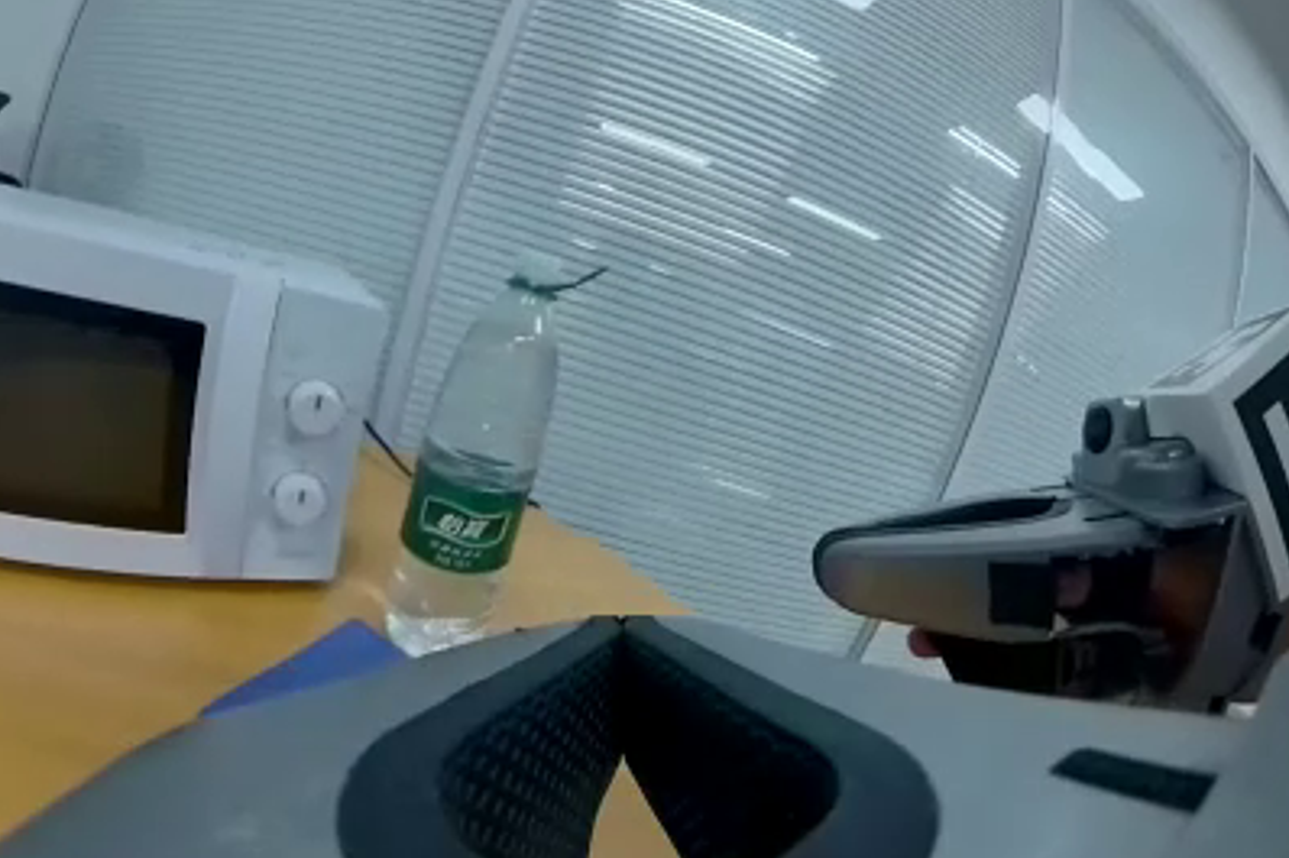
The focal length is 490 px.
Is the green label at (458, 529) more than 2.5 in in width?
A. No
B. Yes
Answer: B
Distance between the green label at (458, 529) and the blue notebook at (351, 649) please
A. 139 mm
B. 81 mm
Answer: A
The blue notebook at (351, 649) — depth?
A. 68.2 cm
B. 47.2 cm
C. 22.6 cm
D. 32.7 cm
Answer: D
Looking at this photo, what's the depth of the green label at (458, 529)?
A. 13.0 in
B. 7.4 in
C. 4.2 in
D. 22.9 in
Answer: A
